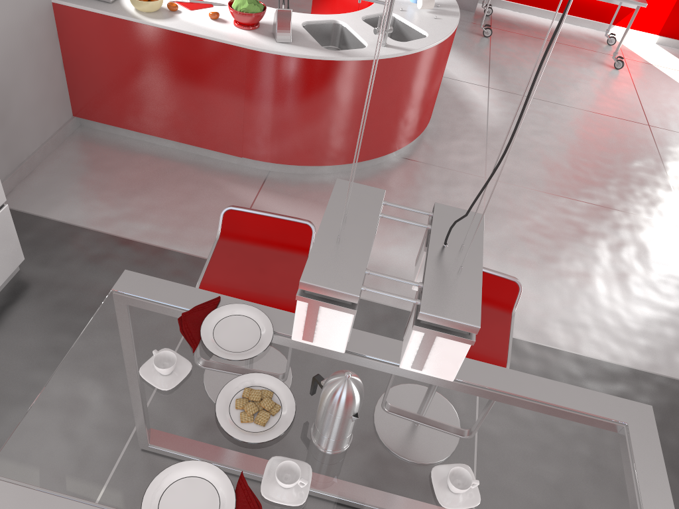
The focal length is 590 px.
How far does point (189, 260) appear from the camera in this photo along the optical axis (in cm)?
333

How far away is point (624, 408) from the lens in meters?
1.78

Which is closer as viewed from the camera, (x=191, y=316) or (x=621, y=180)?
(x=191, y=316)

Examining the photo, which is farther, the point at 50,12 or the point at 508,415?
the point at 50,12

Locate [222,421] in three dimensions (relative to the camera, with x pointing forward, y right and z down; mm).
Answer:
(1537, -306, 438)

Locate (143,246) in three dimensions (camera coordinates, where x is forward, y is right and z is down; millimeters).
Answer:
(3348, -1116, -43)

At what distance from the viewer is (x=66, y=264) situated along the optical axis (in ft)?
10.4

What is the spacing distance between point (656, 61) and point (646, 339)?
4.46 meters

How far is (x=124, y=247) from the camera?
332 centimetres

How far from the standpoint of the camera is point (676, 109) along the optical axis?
226 inches

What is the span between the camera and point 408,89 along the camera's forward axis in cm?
391

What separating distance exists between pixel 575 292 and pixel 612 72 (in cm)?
361

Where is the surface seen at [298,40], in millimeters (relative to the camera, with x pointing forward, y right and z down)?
(3561, -251, -1299)

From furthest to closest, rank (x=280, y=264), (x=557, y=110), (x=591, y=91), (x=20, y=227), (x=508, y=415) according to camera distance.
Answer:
(x=591, y=91), (x=557, y=110), (x=20, y=227), (x=280, y=264), (x=508, y=415)

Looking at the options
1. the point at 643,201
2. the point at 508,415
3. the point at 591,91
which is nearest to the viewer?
the point at 508,415

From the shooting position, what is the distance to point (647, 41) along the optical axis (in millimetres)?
6965

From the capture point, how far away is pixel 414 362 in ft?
3.38

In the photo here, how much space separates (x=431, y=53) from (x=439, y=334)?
3.27 m

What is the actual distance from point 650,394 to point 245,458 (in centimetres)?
251

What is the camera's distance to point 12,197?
3.48m

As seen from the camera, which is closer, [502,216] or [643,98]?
[502,216]

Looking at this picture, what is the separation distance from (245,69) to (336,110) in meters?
0.61

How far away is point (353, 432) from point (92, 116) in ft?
10.7
